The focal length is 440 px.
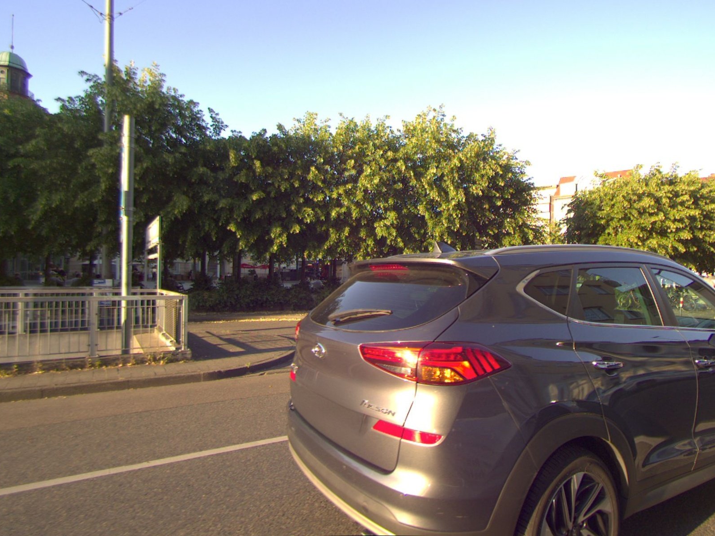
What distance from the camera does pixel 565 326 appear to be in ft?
7.15

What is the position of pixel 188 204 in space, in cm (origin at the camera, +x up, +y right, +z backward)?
(215, -592, -1576)

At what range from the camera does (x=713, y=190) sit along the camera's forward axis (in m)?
23.6

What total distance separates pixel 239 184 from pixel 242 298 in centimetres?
410

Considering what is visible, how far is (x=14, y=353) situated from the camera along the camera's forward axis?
9.74 m

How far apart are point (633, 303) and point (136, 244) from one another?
16.3 m

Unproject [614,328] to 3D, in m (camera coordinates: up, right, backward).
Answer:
(-0.30, 1.35, -2.25)

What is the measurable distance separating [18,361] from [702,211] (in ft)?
97.5

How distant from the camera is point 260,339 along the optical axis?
31.8ft

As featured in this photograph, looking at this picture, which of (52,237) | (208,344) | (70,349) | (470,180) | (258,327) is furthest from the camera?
(470,180)

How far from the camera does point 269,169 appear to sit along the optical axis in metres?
16.5

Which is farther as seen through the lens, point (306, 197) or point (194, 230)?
point (306, 197)

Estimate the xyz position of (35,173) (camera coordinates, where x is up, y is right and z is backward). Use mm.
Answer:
(2965, -10522, -14916)

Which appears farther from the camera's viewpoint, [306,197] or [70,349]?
[306,197]

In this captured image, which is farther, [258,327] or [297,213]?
[297,213]

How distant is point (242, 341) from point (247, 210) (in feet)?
25.1

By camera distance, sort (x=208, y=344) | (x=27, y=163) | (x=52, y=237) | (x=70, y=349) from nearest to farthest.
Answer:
(x=208, y=344) < (x=70, y=349) < (x=27, y=163) < (x=52, y=237)

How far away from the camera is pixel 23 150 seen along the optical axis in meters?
15.2

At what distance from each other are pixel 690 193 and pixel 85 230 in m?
28.2

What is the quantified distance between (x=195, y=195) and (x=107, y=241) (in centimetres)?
320

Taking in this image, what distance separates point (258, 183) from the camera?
16358 mm

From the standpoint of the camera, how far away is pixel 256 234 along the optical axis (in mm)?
16525

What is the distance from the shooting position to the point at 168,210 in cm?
1494
